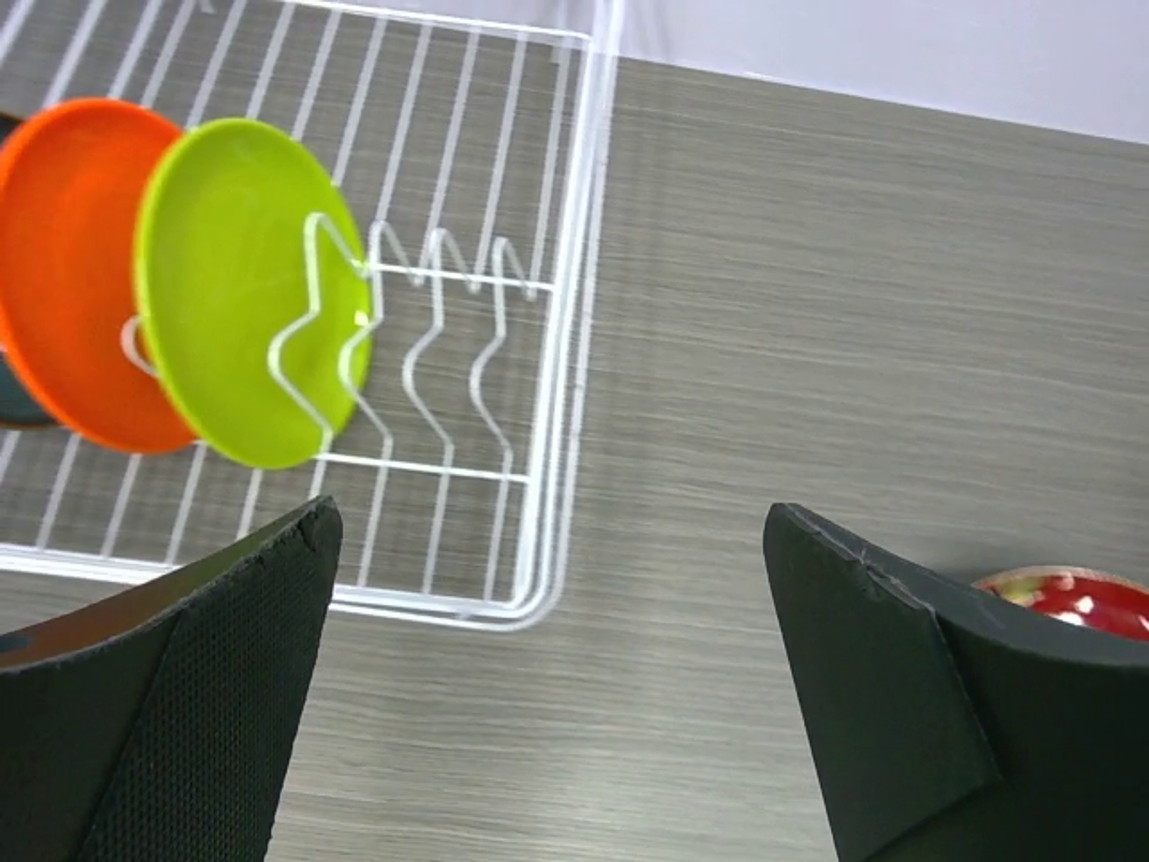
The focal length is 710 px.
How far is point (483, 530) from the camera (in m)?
0.36
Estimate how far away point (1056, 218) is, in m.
0.46
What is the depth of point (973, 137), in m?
0.47
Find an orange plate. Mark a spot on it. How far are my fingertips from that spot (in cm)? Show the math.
Where the fingertips would meet: at (560, 521), depth: about 14.9 cm
Orange plate: at (78, 162), depth: about 27.9 cm
Ahead = object depth - fingertip depth = 27.9 - 14.9 = 13.0 cm
Right of the fingertips: about -19.6 cm
Down from the fingertips: about -12.7 cm
Straight-line distance = sqrt(ahead^2 + right^2 + down^2) = sqrt(13.0^2 + (-19.6)^2 + (-12.7)^2) = 26.7 cm
